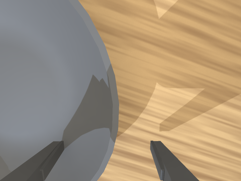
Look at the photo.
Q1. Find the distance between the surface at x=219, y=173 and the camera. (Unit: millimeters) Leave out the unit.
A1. 113

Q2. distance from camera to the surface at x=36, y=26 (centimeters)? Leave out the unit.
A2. 7.8

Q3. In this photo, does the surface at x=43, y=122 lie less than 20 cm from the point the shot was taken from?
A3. yep

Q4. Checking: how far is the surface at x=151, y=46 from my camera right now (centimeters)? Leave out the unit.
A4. 8.8

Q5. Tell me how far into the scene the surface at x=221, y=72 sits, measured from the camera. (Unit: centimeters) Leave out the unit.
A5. 9.2

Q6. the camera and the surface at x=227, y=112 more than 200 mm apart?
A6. nope

